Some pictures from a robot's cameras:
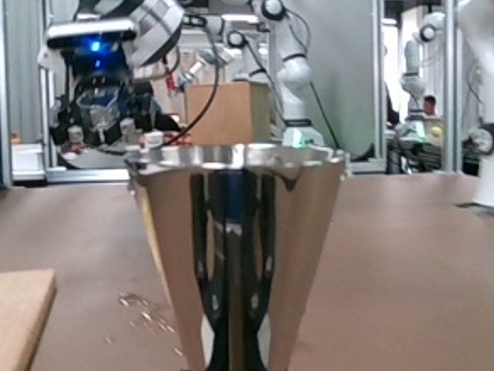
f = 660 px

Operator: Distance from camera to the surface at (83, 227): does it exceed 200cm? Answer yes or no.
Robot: no
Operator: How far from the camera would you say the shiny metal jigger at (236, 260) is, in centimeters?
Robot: 12.6cm
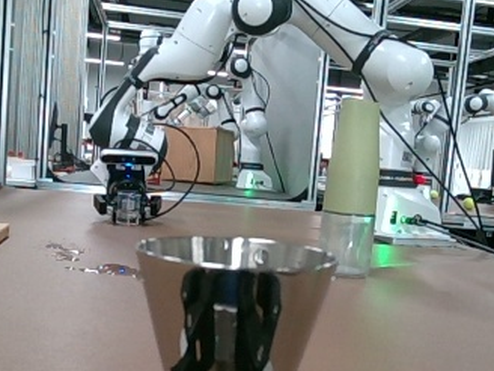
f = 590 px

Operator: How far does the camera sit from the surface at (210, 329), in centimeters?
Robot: 11.5cm
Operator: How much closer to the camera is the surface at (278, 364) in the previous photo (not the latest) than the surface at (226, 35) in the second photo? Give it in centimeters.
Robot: 108.6cm
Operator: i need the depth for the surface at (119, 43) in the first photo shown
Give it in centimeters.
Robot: 75.7cm
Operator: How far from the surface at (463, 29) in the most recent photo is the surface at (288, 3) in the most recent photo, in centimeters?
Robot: 186.2cm
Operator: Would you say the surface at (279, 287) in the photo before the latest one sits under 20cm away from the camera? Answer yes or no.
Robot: yes
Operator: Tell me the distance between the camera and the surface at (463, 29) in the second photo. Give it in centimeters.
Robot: 268.0cm
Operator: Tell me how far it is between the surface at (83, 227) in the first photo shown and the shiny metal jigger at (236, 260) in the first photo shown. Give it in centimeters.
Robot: 97.9cm
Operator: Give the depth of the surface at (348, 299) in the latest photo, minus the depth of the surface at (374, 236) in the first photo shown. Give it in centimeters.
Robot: -27.9cm
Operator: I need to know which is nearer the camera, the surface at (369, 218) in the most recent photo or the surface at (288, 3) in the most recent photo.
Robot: the surface at (369, 218) in the most recent photo
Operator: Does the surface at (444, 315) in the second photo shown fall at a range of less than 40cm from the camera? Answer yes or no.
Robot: no
